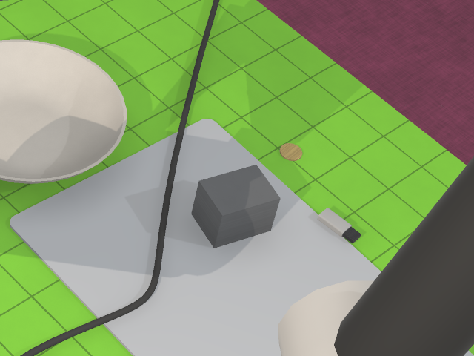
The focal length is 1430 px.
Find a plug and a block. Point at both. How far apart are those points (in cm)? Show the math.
Plug: at (338, 225), depth ≈ 129.0 cm
Block: at (235, 205), depth ≈ 123.4 cm
Difference across the image ≈ 9.6 cm
Depth difference = 129.0 − 123.4 = 5.6 cm
Straight-line distance = √(difference across the image² + depth difference²) = √(9.6² + 5.6²) = 11.1 cm
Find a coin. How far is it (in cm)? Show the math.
Pixel: (290, 152)
Edge pixels: (280, 152), (301, 152)
Size in pixels = 301 − 280 = 21 px
True size ≈ 2.1 cm
Distance from the camera = focal length × true size / size in pixels = 1430 × 2.1 / 21 = 143.0 cm
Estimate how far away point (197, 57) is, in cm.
141.7
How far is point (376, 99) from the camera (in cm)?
143.3
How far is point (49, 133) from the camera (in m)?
1.31
